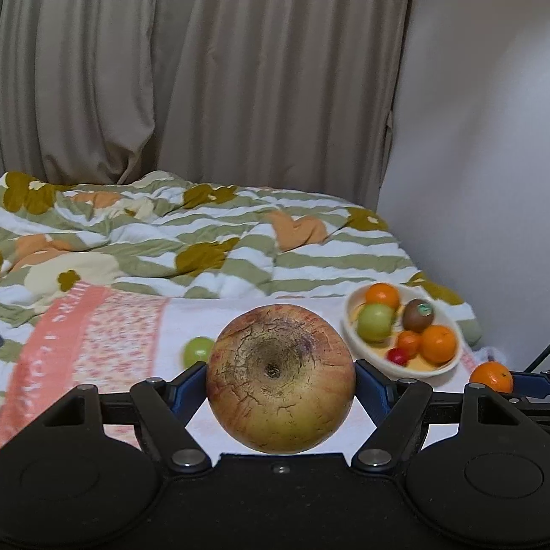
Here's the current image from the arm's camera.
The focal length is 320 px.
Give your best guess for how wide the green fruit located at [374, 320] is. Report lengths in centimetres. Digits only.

4.9

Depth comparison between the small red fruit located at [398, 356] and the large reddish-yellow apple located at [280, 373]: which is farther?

small red fruit

